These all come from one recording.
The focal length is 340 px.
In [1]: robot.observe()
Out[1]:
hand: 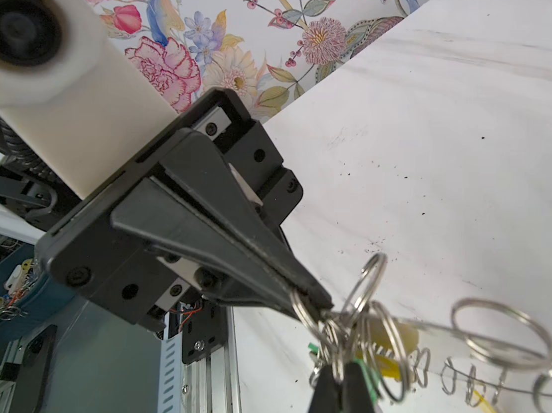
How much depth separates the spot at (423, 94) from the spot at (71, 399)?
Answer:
149mm
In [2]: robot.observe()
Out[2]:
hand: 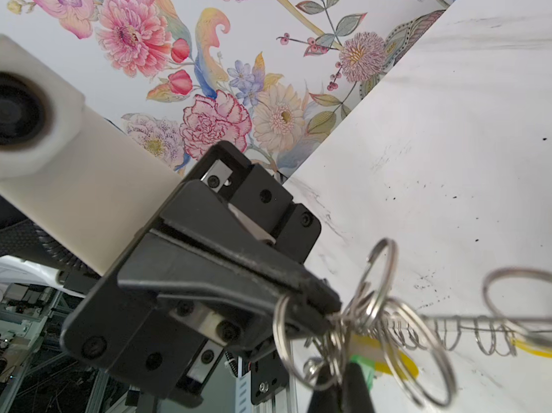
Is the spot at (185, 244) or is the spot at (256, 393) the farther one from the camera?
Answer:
the spot at (256, 393)
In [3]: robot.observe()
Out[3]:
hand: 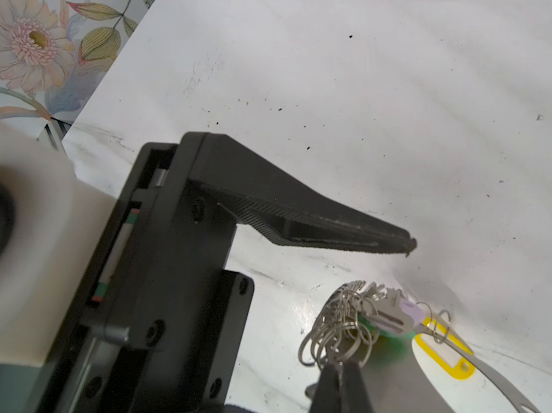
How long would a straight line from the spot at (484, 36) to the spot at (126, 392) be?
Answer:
317mm
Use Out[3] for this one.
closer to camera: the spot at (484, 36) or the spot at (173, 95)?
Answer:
the spot at (484, 36)
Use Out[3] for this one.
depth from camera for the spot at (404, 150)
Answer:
275mm
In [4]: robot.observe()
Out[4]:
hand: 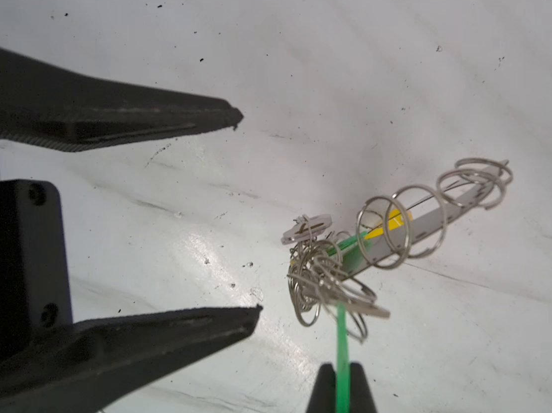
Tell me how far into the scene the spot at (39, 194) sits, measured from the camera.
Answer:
136mm
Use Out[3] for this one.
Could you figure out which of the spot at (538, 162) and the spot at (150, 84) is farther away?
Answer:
the spot at (150, 84)
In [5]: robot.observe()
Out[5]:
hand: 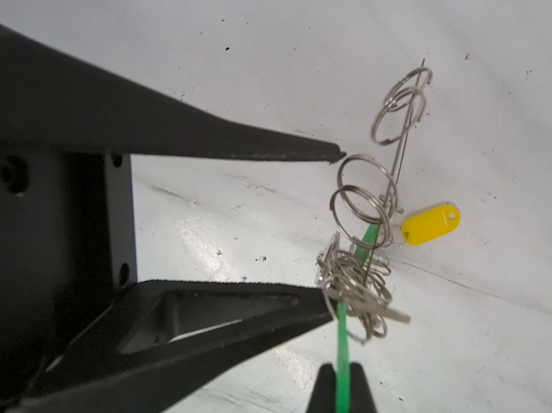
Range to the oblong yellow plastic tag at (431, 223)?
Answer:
255mm
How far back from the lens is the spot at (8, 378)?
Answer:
83mm
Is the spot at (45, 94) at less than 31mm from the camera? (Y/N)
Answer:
N
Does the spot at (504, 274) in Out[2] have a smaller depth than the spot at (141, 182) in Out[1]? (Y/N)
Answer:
N
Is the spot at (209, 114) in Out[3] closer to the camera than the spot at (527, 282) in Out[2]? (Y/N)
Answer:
N
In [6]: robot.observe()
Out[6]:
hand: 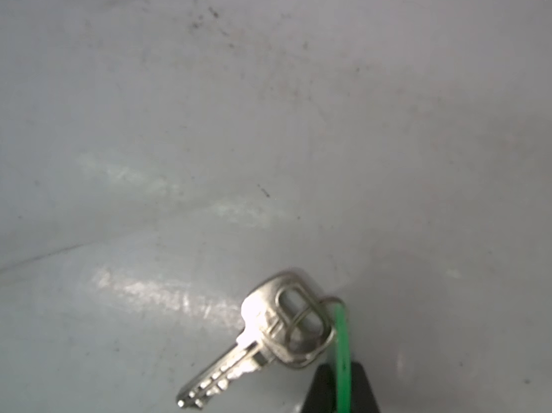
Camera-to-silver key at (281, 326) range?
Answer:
97mm
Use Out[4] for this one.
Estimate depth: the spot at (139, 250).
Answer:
326mm
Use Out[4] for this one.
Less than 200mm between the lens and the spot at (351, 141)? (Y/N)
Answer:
N
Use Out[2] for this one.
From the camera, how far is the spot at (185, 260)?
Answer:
117mm
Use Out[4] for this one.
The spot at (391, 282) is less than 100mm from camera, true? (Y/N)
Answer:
N
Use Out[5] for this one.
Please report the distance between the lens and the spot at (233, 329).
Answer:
97mm
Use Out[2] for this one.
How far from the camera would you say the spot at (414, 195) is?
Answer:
388mm
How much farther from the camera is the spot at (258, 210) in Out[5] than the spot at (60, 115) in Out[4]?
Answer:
203mm
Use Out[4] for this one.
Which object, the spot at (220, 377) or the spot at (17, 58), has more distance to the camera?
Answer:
the spot at (220, 377)
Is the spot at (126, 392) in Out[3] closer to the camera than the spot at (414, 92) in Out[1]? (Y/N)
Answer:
Y
